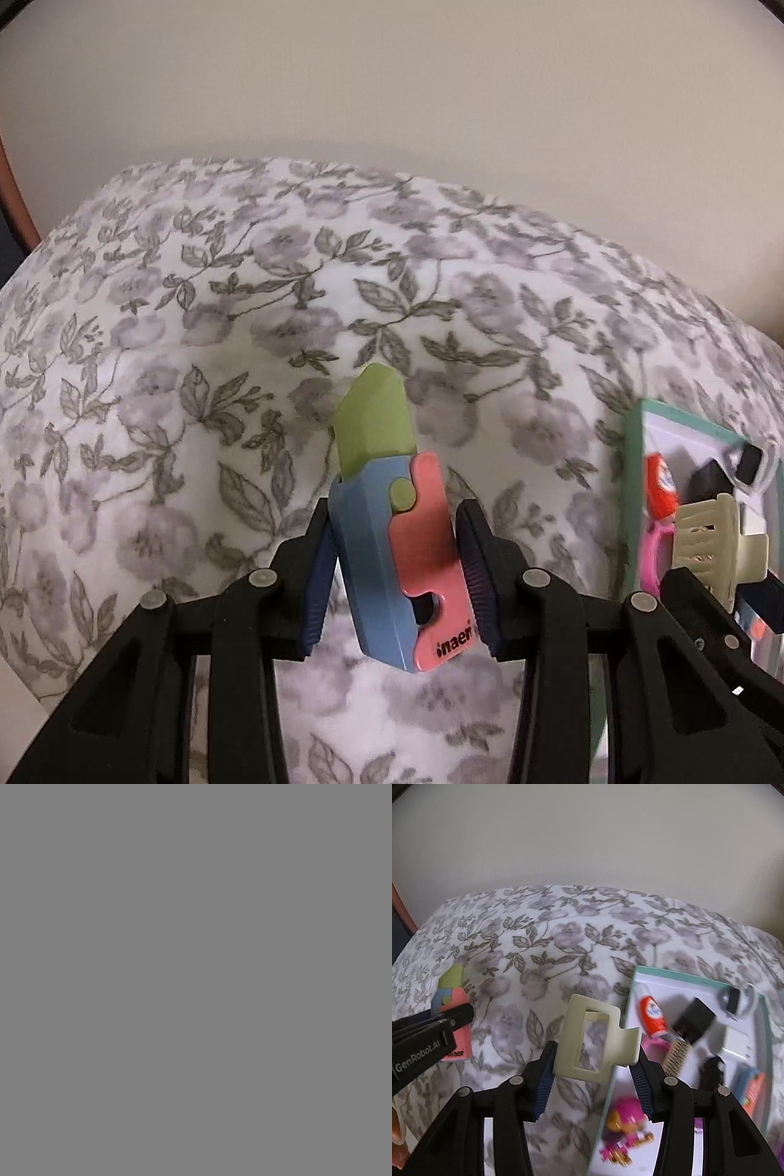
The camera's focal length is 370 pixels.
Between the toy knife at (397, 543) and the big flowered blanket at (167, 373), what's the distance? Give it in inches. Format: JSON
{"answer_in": 9.8}

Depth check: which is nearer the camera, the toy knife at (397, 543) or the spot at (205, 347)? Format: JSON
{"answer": "toy knife at (397, 543)"}

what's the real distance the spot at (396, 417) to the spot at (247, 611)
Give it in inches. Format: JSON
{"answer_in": 3.0}

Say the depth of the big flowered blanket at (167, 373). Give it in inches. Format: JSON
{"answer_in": 10.2}

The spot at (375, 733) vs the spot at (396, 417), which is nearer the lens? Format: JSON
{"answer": "spot at (396, 417)"}

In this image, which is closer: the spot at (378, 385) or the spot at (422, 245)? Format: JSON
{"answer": "spot at (378, 385)"}

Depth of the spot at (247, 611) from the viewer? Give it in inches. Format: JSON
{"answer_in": 2.5}

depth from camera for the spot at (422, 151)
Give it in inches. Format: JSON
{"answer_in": 15.7}

